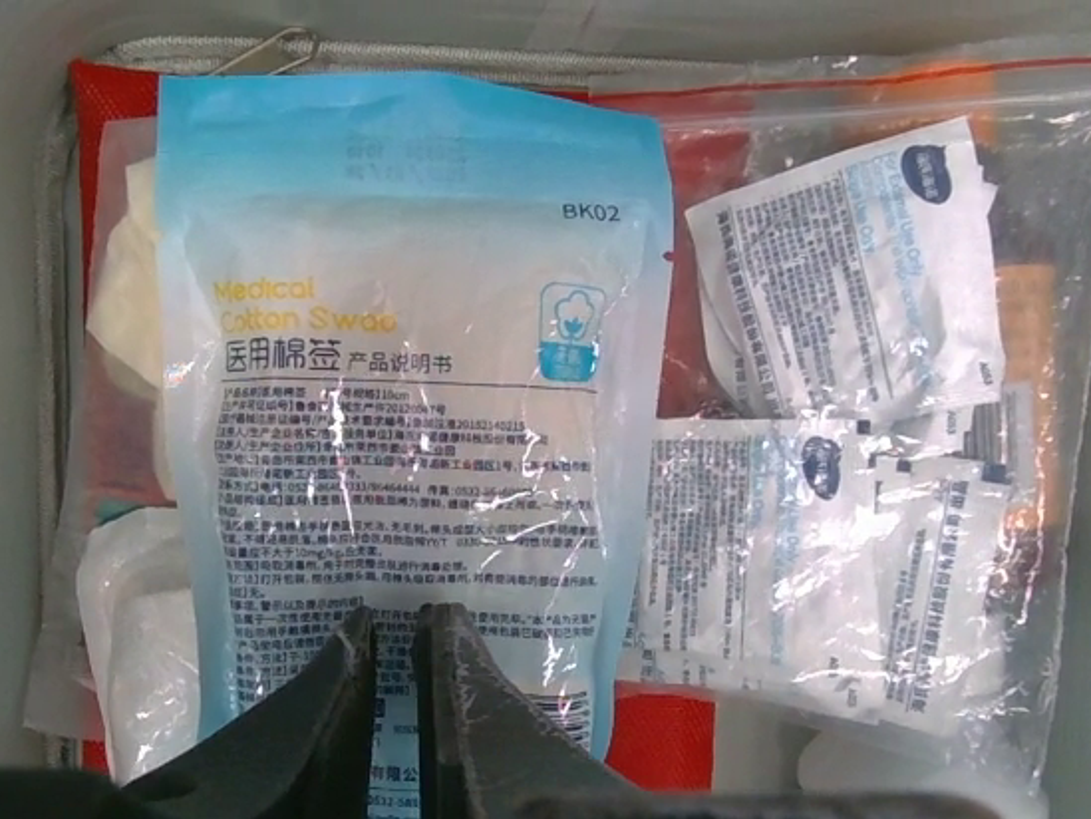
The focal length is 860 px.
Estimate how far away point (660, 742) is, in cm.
17.9
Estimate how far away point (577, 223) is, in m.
0.14
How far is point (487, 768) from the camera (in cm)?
8.3
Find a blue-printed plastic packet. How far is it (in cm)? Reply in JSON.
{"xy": [418, 215], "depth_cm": 14.3}
